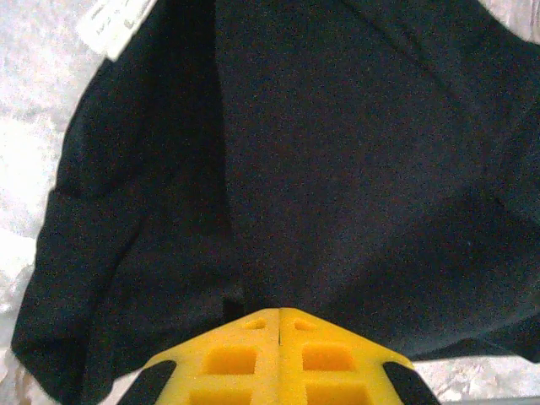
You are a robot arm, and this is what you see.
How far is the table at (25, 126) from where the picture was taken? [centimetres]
14.1 centimetres.
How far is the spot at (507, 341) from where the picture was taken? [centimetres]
29.1 centimetres.
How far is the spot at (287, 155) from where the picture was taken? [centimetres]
18.2 centimetres.
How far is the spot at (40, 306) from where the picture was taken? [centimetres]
15.3 centimetres.
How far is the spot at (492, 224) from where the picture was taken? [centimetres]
24.6 centimetres.
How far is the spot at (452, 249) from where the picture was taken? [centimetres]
23.3 centimetres.
